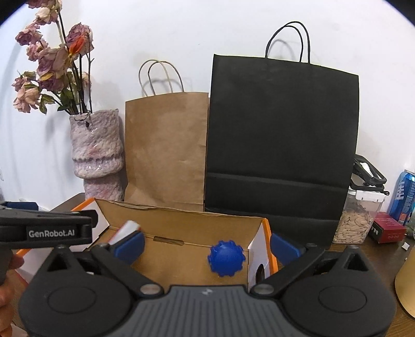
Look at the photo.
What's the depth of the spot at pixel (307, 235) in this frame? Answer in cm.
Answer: 31.6 cm
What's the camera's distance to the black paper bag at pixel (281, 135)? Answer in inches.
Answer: 11.0 in
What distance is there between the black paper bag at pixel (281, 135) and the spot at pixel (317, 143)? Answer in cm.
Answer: 6.1 cm
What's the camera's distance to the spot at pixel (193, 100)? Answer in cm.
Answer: 33.9 cm
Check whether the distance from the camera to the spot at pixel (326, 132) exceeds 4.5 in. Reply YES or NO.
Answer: YES
